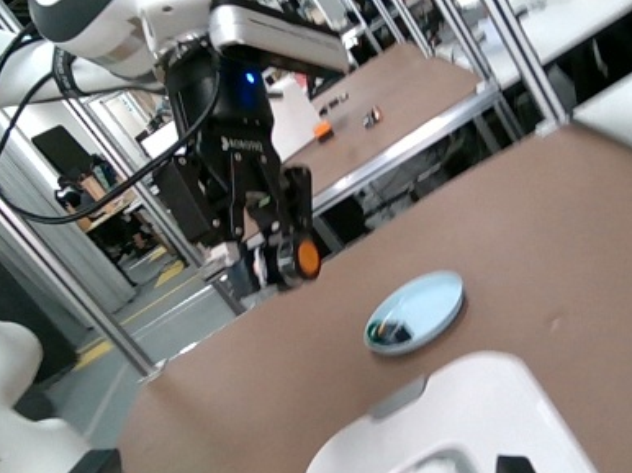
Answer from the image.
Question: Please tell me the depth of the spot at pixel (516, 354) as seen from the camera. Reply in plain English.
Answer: Estimated at 82.5cm.

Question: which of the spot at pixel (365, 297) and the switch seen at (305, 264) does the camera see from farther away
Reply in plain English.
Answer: The spot at pixel (365, 297) is more distant.

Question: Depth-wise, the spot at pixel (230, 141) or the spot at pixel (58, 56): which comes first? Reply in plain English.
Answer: The spot at pixel (230, 141) is closer.

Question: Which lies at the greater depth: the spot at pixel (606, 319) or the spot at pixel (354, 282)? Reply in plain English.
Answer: The farther one is the spot at pixel (354, 282).

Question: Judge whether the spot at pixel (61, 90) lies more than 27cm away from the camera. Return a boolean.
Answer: True

